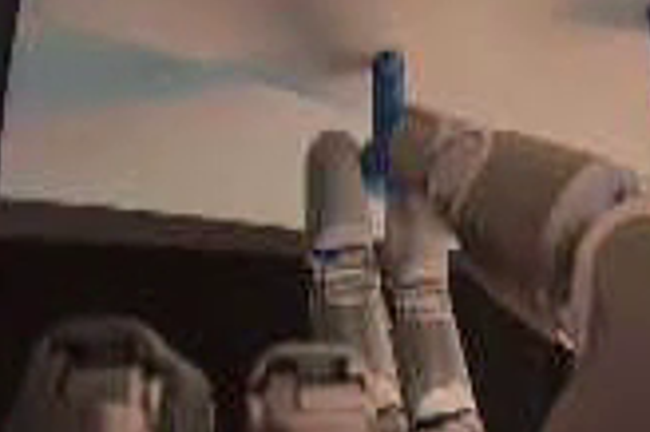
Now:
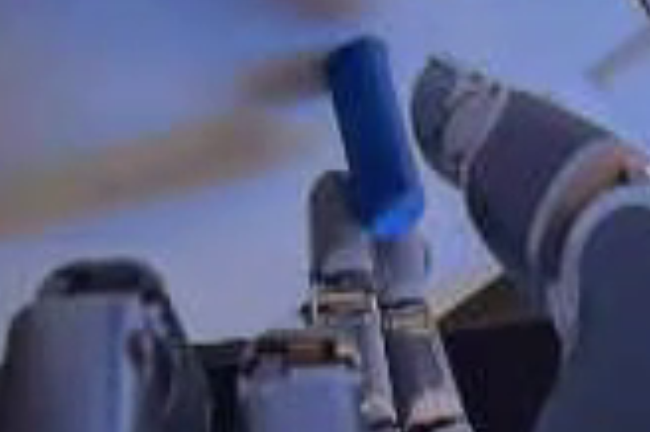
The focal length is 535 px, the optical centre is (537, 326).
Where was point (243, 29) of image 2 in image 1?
out of view
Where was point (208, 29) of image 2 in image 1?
out of view
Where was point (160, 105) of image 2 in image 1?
out of view
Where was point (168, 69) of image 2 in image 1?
out of view
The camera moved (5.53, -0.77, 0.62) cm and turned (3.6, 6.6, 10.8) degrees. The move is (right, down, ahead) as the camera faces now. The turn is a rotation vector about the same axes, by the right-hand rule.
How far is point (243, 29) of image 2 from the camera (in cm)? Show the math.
In image 1: out of view, so can't triangulate
Estimated depth ≈ 11.1 cm
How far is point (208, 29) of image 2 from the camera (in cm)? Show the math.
In image 1: out of view, so can't triangulate
Estimated depth ≈ 10.5 cm
